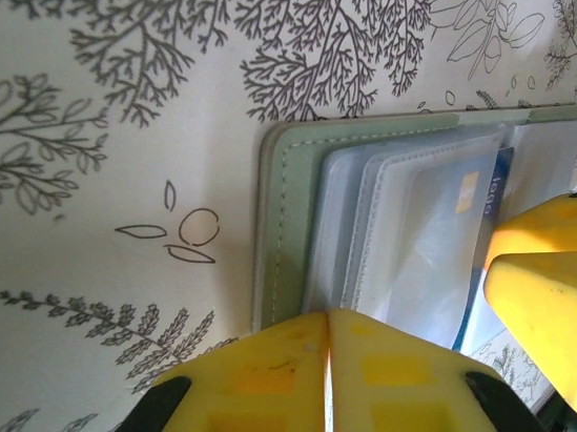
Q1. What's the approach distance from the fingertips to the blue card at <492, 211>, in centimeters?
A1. 4.2cm

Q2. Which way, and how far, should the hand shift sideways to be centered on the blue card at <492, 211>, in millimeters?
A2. right by 52mm

